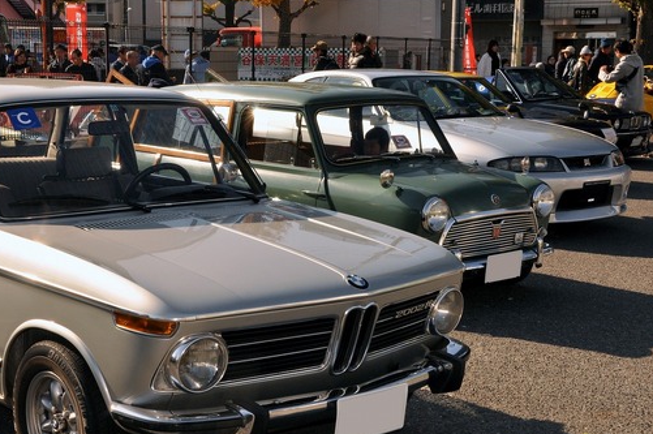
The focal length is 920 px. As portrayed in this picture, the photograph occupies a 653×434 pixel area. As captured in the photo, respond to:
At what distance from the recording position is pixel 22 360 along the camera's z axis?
349cm

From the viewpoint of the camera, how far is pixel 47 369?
11.2 ft

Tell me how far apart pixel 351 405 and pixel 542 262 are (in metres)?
5.08

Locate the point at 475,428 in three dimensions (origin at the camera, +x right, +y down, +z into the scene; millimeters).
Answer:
(715, 1017, 4458)

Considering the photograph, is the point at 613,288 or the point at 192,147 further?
the point at 613,288

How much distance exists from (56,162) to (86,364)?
1.31m

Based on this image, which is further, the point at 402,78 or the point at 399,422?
the point at 402,78

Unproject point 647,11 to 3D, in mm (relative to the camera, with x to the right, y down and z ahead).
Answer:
(9150, -5879, 26779)

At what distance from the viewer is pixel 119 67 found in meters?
13.6

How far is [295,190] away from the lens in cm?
668

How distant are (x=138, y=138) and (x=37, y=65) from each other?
16.0m

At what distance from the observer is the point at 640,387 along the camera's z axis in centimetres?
509

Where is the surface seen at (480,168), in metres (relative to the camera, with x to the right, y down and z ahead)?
(1.19, -0.37, 7.20)

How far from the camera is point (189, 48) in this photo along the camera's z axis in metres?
18.8

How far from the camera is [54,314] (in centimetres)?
339

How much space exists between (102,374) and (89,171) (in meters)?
1.34

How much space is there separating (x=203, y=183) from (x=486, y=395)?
1864mm

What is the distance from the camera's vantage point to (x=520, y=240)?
6.68m

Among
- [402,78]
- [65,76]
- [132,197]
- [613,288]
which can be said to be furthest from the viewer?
[65,76]

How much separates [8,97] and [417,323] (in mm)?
2141

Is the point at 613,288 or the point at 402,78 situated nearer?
the point at 613,288

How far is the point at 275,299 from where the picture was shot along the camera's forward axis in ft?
10.8

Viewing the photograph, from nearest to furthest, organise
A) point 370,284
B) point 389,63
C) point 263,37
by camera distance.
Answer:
point 370,284, point 389,63, point 263,37
